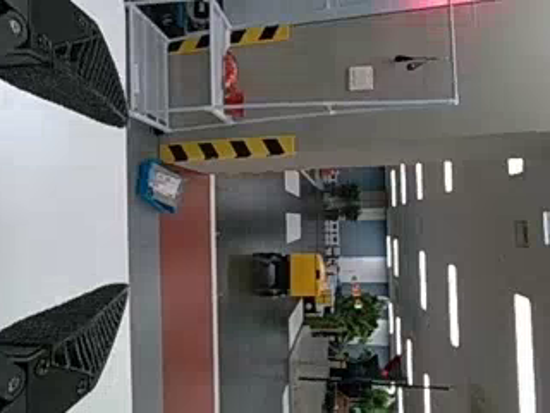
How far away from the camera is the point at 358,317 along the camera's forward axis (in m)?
8.657

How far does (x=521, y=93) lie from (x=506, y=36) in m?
0.291

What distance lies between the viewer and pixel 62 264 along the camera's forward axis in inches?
14.16

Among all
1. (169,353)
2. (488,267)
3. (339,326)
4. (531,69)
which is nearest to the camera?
(531,69)

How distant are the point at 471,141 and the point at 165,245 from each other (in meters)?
1.821

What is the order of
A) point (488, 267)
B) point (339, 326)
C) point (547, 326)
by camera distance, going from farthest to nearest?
1. point (339, 326)
2. point (488, 267)
3. point (547, 326)

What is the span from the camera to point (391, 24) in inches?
75.76

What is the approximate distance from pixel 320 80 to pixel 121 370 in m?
1.829

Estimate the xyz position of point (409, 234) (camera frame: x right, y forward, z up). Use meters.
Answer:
(3.345, 9.297, -0.706)

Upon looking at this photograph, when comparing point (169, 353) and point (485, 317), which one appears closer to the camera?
point (169, 353)

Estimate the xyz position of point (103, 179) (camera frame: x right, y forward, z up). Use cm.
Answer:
(-19.6, 42.1, 3.0)

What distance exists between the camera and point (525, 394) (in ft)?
11.443

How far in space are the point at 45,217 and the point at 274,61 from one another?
6.223 ft

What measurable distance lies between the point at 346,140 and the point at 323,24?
0.642 metres

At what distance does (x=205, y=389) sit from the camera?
9.198 ft

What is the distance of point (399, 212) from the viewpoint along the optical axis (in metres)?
9.403

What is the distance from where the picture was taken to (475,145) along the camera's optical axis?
2045 millimetres

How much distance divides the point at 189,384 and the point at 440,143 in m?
2.209

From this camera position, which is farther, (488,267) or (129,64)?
(488,267)

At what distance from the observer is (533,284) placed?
3.364 m

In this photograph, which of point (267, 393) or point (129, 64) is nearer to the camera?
point (129, 64)

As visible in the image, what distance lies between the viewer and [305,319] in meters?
8.405

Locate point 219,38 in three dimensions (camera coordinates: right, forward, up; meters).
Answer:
(-0.280, 1.848, 0.839)
